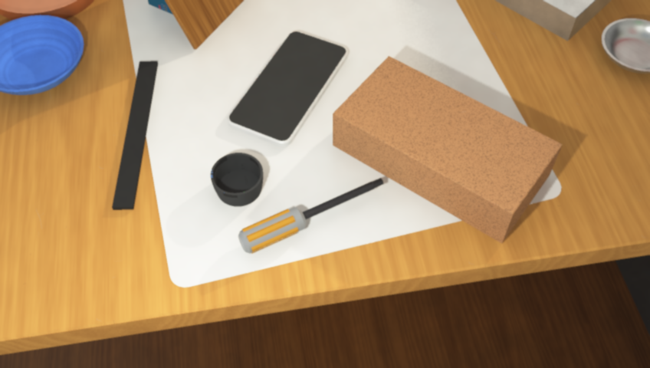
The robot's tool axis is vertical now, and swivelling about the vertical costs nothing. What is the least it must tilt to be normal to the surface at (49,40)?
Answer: approx. 36°
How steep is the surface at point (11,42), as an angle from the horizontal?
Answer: approx. 45°
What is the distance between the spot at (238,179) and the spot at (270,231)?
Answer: approx. 8.1 centimeters
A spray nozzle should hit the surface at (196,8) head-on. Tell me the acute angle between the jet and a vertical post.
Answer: approx. 65°
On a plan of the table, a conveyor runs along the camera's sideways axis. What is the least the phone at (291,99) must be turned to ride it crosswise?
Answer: approx. 26°
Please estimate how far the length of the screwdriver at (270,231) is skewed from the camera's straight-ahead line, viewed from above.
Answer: approx. 62°
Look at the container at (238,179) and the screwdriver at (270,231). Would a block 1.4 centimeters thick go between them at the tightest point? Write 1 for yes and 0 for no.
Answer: 1
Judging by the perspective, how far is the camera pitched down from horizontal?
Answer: approx. 55°
